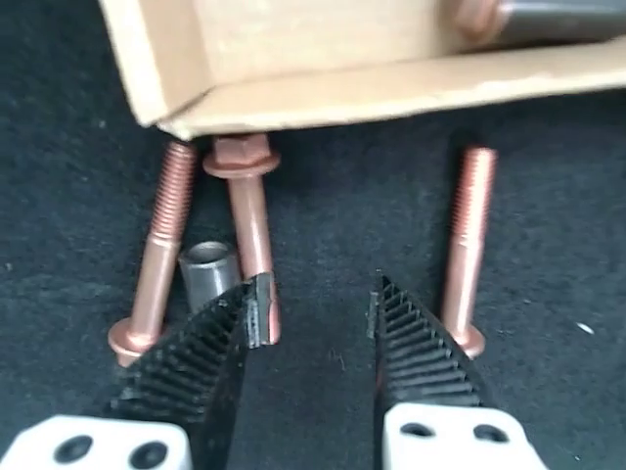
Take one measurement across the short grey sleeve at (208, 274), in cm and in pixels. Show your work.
Real size ≈ 1.8 cm
Opposite edges: (183, 280), (238, 268)
Apparent size = sqrt((238 - 183)^2 + (280 - 268)^2) = 56 px
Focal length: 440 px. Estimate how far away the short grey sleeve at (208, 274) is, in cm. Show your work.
Depth = focal length * real size / apparent size = 440 * 1.8 / 56 = 14.1 cm
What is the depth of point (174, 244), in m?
0.142
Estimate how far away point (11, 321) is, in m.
0.157
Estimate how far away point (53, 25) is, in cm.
13.1
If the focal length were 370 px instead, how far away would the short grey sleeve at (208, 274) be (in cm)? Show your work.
Depth = focal length * real size / apparent size = 370 * 1.8 / 56 = 11.9 cm
